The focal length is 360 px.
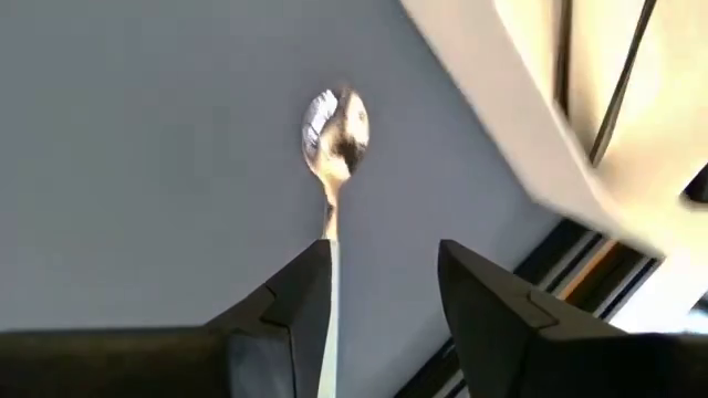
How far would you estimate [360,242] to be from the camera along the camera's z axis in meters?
0.191

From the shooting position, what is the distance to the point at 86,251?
0.152 metres

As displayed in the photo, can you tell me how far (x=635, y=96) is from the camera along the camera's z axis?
8.15 inches

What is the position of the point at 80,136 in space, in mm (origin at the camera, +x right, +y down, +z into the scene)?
(-110, -25, 144)

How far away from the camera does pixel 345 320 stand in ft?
0.648

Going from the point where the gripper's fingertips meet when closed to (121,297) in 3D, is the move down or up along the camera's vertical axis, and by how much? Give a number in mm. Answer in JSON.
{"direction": "down", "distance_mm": 25}

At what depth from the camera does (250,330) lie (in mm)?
59

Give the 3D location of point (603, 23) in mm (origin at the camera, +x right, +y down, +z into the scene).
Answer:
(142, -99, 202)

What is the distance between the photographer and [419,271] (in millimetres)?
207

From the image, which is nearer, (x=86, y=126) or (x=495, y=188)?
(x=86, y=126)

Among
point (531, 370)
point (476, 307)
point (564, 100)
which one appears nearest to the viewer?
point (531, 370)

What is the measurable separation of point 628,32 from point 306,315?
250mm

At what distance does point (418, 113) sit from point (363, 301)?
0.105 meters

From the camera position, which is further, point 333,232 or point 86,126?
point 333,232

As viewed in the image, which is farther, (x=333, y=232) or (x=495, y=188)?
(x=495, y=188)

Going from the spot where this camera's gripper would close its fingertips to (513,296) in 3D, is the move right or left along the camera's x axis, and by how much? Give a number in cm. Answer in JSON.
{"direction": "right", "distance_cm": 2.0}

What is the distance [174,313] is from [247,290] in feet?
0.112

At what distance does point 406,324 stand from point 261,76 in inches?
6.08

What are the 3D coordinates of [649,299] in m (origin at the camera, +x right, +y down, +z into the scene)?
(0.212, 0.071, 0.255)

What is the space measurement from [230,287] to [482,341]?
0.130 m

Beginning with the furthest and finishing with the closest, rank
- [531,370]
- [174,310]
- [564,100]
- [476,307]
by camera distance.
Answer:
[564,100], [174,310], [476,307], [531,370]

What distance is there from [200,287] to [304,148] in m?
0.082

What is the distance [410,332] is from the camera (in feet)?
0.698

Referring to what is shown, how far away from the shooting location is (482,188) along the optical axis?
20.9 cm

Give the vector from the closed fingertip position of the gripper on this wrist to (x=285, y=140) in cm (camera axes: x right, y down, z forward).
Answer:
(-4.2, -4.6, 6.0)

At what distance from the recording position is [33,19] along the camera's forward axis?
133mm

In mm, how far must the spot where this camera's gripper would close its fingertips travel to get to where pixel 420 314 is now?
118
